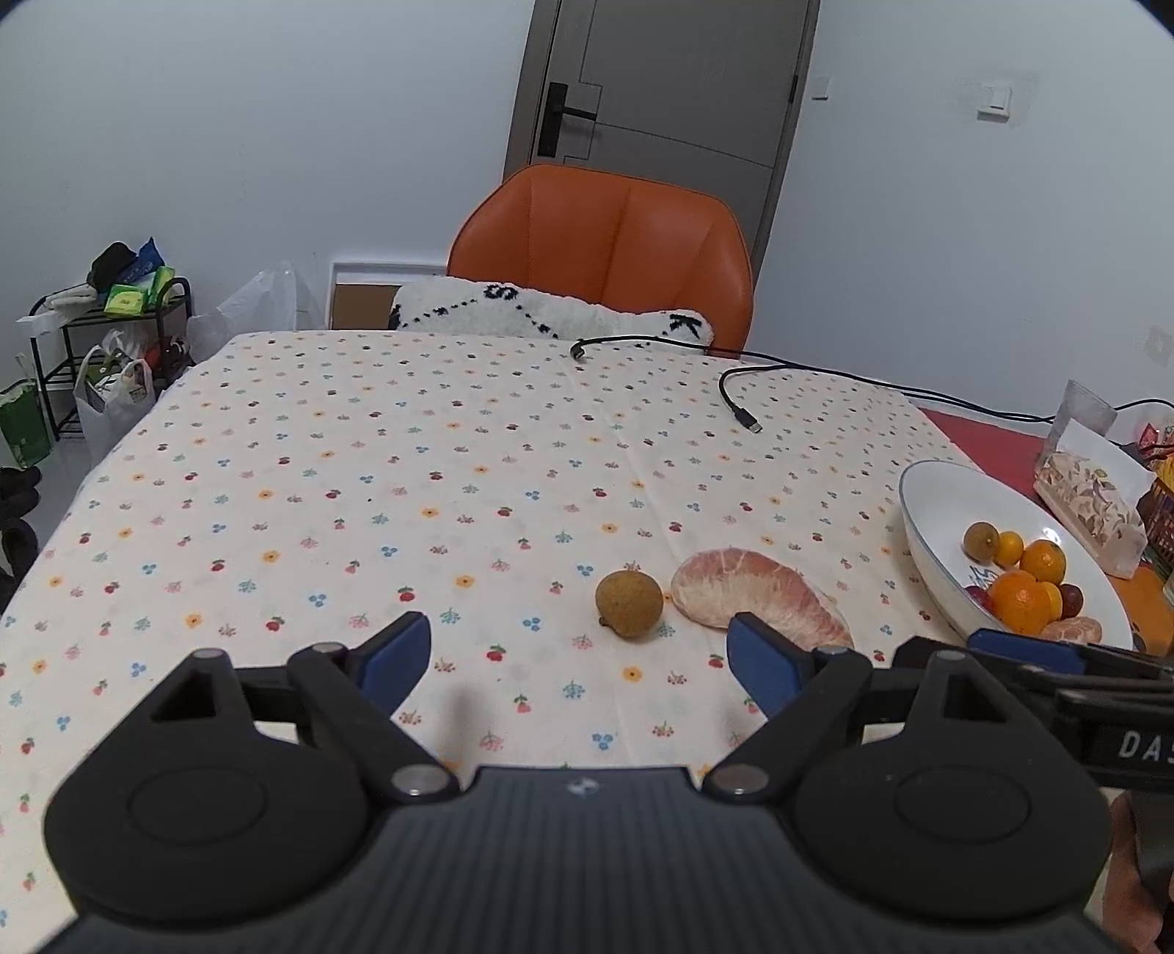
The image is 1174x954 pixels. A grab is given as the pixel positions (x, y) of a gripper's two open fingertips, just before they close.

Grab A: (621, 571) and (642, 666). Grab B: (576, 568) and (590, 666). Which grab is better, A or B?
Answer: A

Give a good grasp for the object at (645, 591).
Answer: [[608, 569], [635, 668]]

